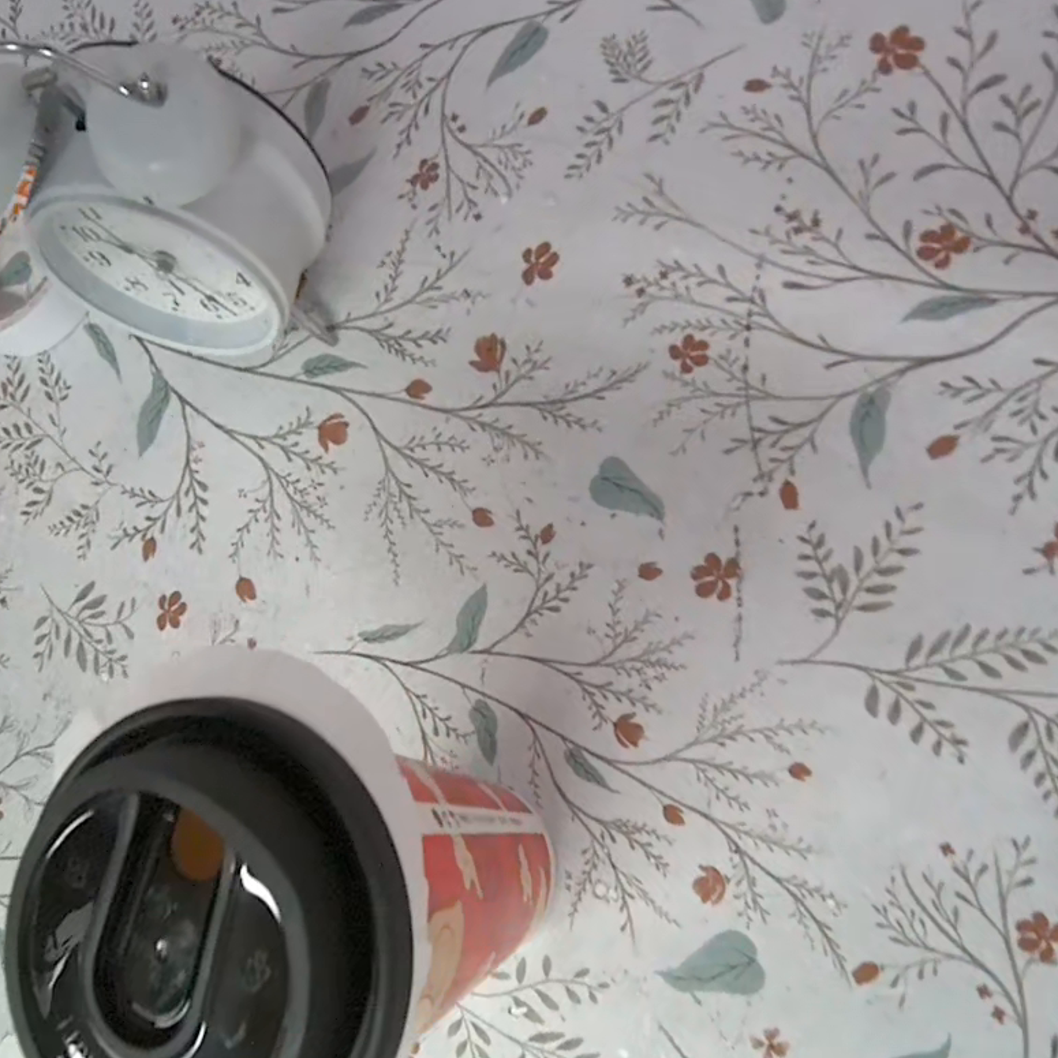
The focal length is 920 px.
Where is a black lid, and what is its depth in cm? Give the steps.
Location: (213, 898)
Opposite edges: (24, 859), (403, 1013)
Span in the image = √((403 − 24)² + (1013 − 859)²) = 409 px
Physical span ≈ 8.0 cm
Distance from the camera = focal length × physical span ÷ span in the image = 920 × 8.0 ÷ 409 = 18.0 cm
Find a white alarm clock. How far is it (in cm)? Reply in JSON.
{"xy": [149, 205], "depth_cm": 31.5}
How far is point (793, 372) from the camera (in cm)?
33.6
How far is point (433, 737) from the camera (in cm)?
36.1
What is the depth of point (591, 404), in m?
0.361
